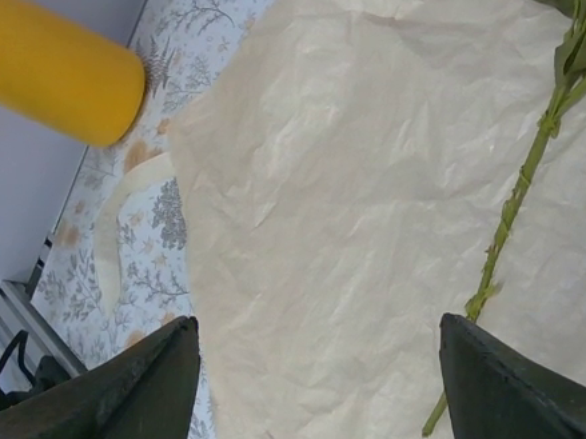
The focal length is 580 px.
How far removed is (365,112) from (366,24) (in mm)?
72

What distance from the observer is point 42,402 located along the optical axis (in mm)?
86

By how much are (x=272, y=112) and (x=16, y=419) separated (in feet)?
1.416

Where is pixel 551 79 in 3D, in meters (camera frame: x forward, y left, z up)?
(0.343, -0.156, 0.084)

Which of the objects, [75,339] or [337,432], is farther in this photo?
[75,339]

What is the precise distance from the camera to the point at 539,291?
12.40 inches

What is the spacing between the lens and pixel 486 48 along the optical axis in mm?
379

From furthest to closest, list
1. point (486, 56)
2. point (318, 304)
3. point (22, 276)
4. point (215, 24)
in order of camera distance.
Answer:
point (22, 276) > point (215, 24) > point (318, 304) > point (486, 56)

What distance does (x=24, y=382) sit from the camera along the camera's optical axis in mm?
704

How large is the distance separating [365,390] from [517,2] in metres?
0.273

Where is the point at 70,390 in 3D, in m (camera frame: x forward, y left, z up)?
(0.095, 0.037, -0.028)

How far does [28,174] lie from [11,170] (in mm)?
23

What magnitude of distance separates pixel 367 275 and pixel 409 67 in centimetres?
15.3

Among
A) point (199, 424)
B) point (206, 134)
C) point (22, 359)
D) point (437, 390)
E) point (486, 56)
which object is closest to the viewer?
point (437, 390)

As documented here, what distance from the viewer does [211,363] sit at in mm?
477

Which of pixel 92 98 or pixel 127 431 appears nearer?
pixel 127 431

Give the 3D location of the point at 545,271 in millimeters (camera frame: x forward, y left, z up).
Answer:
(316, -142, -29)

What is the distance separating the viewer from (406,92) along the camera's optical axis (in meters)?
0.414

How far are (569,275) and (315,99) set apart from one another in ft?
0.823

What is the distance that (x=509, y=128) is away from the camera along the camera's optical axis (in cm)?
35.3

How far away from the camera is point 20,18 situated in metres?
0.588

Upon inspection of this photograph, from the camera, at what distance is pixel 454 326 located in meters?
0.134

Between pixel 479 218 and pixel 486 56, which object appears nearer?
pixel 479 218
